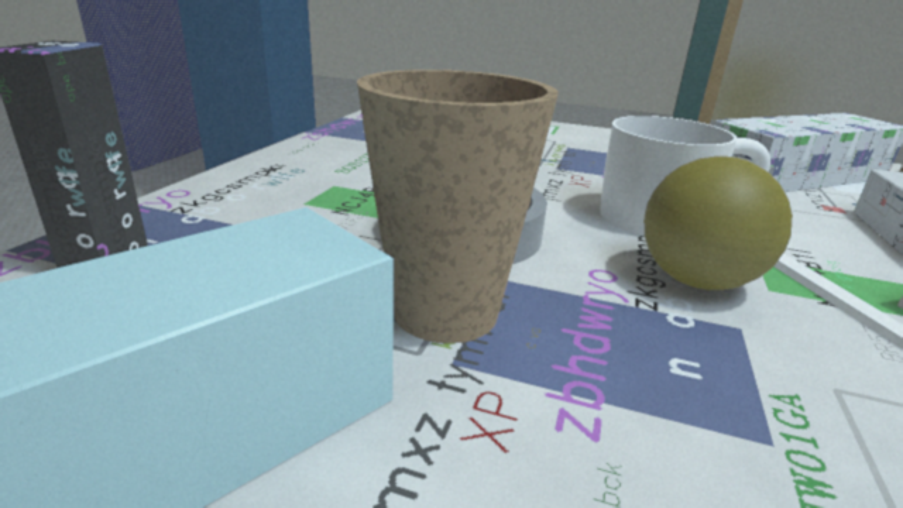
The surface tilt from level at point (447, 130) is 83 degrees.
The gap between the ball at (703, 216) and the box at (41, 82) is 26 cm.
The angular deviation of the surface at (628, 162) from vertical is 1 degree.
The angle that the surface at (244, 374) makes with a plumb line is 0 degrees.
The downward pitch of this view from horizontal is 27 degrees.
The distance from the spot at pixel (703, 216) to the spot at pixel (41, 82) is 28 cm.
